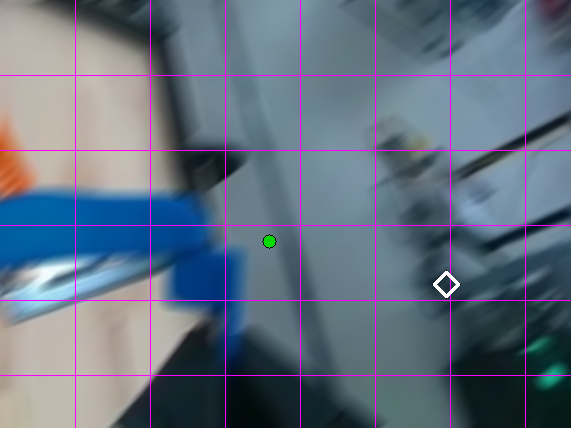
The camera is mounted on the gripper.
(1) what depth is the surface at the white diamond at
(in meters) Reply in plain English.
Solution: The surface at the white diamond lies at roughly 3.17 meters from the camera.
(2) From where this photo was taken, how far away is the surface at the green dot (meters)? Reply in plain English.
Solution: Judging by eye, the surface at the green dot is 2.23 meters from the camera.
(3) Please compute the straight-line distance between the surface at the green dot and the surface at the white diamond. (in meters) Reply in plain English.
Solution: The distance separating the surface at the green dot and the surface at the white diamond is roughly 1.28 meters.
